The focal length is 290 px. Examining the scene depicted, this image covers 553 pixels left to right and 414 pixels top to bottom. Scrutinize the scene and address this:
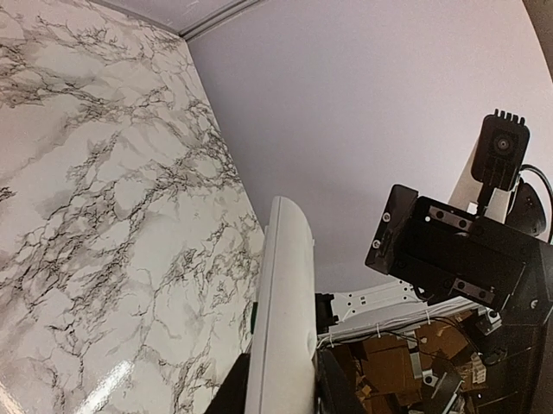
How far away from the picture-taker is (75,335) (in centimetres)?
22.5

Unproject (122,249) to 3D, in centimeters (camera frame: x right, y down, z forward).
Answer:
(-20.0, 4.6, 32.6)

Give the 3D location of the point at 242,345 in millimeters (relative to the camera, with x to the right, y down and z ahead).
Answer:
(-74, 245, 500)

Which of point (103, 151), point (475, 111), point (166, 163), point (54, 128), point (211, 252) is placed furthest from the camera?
point (475, 111)

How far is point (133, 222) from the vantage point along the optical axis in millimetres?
359

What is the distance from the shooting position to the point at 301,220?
13.9 centimetres

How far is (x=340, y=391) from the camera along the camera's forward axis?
0.07 m

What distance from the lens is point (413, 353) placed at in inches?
31.46

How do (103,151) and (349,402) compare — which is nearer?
(349,402)

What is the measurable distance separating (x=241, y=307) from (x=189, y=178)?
26.5cm

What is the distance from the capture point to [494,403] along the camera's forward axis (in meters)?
2.52

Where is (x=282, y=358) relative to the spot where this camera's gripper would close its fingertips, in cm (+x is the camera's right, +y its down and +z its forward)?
(-0.1, -1.4, -2.1)

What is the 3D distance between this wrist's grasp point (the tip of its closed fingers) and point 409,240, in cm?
16.2

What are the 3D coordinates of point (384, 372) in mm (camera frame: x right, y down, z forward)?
(915, 1418, 2225)

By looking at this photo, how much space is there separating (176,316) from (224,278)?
0.518 feet

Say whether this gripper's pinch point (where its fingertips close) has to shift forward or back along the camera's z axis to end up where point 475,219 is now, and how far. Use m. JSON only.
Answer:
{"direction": "forward", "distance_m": 0.086}

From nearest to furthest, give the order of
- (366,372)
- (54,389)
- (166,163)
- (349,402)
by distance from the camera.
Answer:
(349,402), (54,389), (166,163), (366,372)

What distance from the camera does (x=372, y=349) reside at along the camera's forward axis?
2.18 m

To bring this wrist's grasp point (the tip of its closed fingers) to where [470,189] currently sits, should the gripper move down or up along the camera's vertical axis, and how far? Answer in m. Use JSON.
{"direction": "up", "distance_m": 0.071}

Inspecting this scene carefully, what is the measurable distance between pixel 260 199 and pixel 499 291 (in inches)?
25.63

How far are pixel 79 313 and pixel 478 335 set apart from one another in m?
0.97

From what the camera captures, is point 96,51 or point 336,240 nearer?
point 96,51

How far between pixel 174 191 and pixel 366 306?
426mm

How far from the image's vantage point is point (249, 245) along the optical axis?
2.193 ft

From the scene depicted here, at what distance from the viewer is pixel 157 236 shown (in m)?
0.40

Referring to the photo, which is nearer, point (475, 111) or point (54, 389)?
point (54, 389)

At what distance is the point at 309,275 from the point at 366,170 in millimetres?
638
